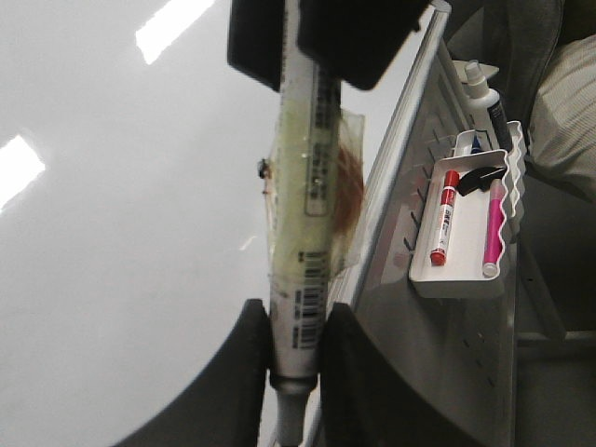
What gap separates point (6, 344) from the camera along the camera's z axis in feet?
0.670

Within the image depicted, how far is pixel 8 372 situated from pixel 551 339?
3.493ft

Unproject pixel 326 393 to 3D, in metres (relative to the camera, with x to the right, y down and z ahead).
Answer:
(0.006, 0.041, 0.100)

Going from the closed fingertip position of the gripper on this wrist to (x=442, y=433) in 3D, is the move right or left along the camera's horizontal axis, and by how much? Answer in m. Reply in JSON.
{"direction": "right", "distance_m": 0.021}

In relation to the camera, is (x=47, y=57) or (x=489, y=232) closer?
(x=47, y=57)

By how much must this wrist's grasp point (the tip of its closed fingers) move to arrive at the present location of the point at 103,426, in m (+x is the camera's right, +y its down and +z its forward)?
(-0.084, 0.063, 0.084)

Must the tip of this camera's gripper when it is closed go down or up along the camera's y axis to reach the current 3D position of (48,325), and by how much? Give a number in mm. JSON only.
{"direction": "down", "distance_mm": 23}

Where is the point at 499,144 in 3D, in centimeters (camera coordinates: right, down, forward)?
(26.9, -8.0, 61.7)

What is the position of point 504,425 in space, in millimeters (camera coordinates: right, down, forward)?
(266, 285, 600)

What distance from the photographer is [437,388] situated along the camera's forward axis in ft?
1.511

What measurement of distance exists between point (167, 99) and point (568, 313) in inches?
40.19

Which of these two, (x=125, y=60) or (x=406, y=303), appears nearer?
(x=125, y=60)

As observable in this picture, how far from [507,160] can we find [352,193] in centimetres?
48.9

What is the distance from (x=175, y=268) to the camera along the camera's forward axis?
0.829 ft

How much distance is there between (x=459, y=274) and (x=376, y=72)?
0.398m

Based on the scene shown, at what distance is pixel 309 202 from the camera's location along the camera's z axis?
0.094 m

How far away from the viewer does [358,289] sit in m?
0.295

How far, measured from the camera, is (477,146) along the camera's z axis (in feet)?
2.078

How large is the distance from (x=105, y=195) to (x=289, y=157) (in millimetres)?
201

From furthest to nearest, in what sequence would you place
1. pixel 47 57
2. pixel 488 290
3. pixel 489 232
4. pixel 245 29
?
pixel 489 232
pixel 488 290
pixel 47 57
pixel 245 29

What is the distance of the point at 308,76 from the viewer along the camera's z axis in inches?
3.60

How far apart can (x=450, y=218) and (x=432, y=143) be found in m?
0.121

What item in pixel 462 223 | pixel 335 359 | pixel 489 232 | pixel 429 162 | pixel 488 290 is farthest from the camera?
pixel 429 162

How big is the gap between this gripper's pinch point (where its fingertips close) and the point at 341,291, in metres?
0.178

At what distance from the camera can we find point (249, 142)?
332 mm

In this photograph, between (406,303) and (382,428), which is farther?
(406,303)

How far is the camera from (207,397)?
0.072 metres
